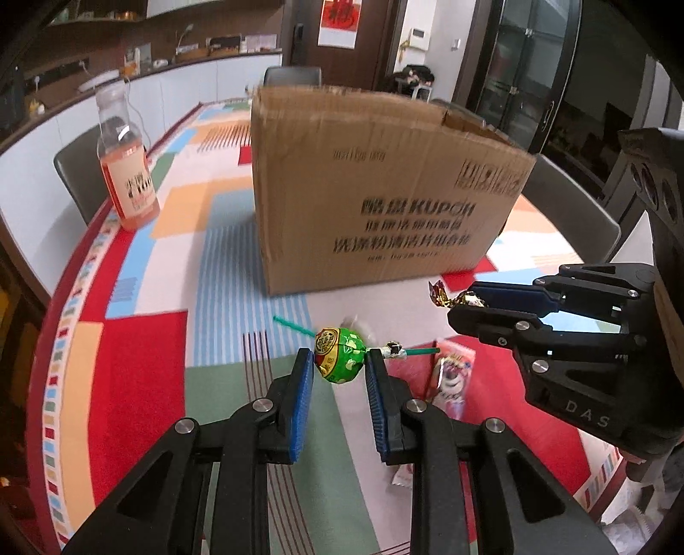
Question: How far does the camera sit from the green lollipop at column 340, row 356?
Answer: around 11.3 cm

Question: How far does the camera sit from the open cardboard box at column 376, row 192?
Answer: around 16.1 cm

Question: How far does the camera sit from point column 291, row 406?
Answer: around 8.2 cm

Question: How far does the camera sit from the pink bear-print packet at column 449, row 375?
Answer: around 18.2 cm

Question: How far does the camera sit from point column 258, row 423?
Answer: around 7.1 cm

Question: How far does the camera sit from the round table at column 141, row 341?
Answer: around 17.5 cm

